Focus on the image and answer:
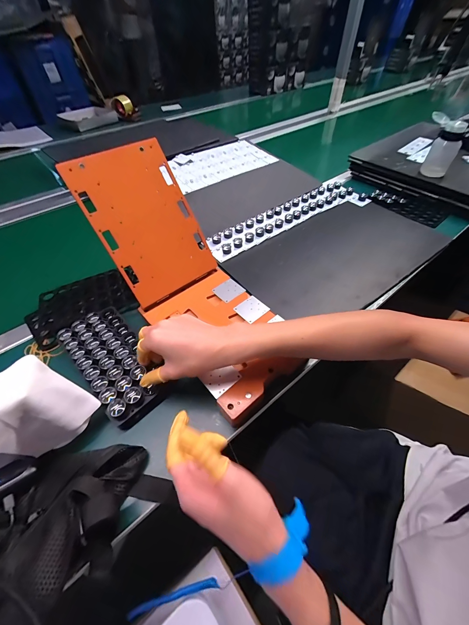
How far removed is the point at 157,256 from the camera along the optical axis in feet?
1.44

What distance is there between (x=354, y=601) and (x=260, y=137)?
1.35 metres

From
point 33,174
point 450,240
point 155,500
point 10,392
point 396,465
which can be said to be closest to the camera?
point 10,392

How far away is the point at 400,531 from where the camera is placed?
14.09 inches

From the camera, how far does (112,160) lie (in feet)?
1.31

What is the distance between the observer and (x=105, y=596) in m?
0.42

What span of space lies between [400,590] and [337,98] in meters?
1.61

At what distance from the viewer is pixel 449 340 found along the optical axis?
30.3cm

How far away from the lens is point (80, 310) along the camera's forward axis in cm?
46.2

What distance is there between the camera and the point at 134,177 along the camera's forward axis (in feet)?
1.36

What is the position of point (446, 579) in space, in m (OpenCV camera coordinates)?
(0.224, 0.282, 0.274)

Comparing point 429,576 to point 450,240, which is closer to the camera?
point 429,576

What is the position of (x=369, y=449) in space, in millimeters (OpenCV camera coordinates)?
(243, 247, 467)

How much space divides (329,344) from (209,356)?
0.16m

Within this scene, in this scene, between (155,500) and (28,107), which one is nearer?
(155,500)

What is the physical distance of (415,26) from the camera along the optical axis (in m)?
1.18

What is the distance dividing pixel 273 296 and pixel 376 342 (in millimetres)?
209

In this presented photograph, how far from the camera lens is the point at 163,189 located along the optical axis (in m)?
0.44

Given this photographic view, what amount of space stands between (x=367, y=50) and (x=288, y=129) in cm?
66.7

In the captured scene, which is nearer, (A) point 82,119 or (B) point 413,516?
(B) point 413,516

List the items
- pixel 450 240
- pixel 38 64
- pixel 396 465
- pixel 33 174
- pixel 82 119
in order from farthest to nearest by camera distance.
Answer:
1. pixel 38 64
2. pixel 82 119
3. pixel 33 174
4. pixel 450 240
5. pixel 396 465

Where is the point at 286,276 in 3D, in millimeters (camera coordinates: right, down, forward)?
(108, -74, 538)

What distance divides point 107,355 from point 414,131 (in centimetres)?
111.2
